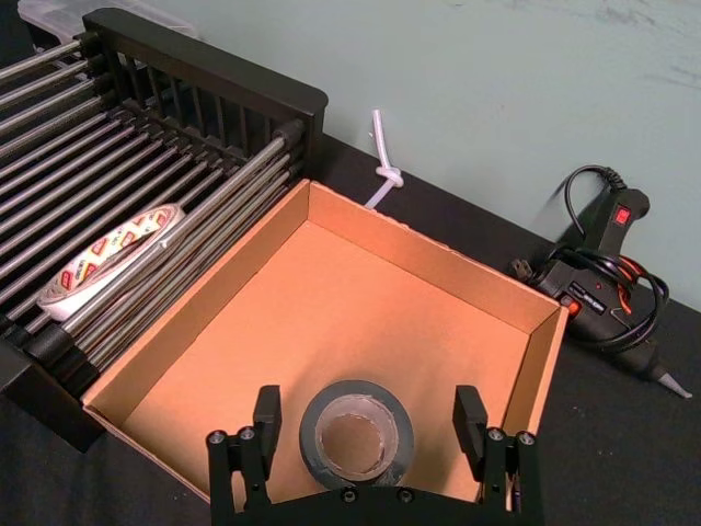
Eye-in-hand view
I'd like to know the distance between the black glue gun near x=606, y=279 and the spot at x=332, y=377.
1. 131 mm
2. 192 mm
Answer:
2. 192 mm
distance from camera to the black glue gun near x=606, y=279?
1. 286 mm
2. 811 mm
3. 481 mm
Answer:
1. 286 mm
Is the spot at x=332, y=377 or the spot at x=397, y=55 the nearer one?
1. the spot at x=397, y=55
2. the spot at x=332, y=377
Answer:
2. the spot at x=332, y=377
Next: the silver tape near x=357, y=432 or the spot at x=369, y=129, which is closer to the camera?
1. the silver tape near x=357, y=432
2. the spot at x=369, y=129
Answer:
1. the silver tape near x=357, y=432
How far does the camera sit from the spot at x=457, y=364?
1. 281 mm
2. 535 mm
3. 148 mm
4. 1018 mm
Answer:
1. 281 mm
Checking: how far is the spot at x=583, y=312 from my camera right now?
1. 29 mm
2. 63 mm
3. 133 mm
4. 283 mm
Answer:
4. 283 mm
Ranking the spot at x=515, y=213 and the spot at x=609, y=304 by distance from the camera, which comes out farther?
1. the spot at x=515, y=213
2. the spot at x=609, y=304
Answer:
1. the spot at x=515, y=213
